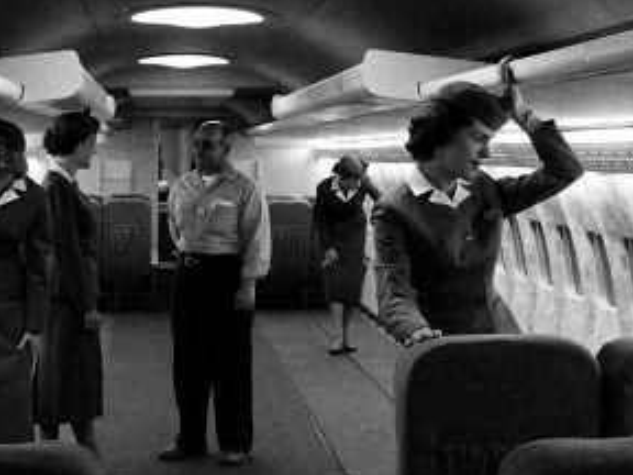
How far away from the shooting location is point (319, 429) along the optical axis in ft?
34.7

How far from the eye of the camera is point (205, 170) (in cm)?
883

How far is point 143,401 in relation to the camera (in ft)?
38.6

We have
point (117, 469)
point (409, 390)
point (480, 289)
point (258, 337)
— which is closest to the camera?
point (409, 390)

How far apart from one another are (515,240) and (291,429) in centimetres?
433

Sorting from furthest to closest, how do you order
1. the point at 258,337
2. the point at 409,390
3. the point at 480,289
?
the point at 258,337 > the point at 480,289 > the point at 409,390

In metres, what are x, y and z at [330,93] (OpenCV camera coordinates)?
(0.11, -1.11, 9.81)

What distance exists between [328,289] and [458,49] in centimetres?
468

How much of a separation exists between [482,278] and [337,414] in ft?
17.7

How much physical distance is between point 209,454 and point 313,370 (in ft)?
13.1

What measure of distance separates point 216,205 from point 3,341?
1845 mm

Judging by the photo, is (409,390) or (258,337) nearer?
(409,390)

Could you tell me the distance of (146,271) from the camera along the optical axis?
1834 cm

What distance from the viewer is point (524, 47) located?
881cm

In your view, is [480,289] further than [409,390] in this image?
Yes

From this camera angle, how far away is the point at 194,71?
60.8ft

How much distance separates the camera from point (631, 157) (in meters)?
8.29

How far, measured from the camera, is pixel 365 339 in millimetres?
15871

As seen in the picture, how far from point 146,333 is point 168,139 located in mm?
7851

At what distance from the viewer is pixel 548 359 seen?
3888 millimetres

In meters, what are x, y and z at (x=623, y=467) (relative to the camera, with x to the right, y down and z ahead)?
(0.61, 0.45, 2.55)

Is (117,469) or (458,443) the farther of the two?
(117,469)

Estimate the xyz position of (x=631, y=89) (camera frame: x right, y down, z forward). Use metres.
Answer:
(1.37, -0.65, 5.58)
